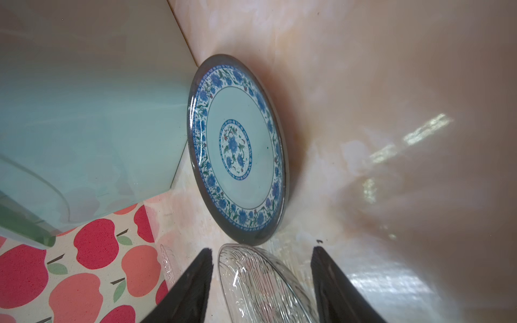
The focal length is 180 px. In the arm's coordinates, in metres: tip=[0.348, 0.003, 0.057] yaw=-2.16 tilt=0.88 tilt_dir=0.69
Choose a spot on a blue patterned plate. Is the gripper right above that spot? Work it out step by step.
Blue patterned plate: pixel (236, 145)
Spot straight below the gripper: (309, 221)
Error right in the picture ≈ -0.080 m
Error up in the picture ≈ 0.038 m
Picture right, in the arm's axes = (cos(yaw), sin(yaw)) = (cos(-2.16), sin(-2.16)) = (-0.556, -0.831)
Picture up, in the arm's axes = (-sin(yaw), cos(yaw)) = (0.831, -0.556)
Move = error right × picture right + error up × picture up = -0.080 × (-0.556, -0.831) + 0.038 × (0.831, -0.556) = (0.076, 0.045) m
Goal = tip + move = (0.348, 0.003) + (0.076, 0.045) = (0.424, 0.048) m
Length of the move = √(0.076² + 0.045²) = 0.088 m
Lined up (within 0.02 m)? 0.088 ≥ 0.02, so no
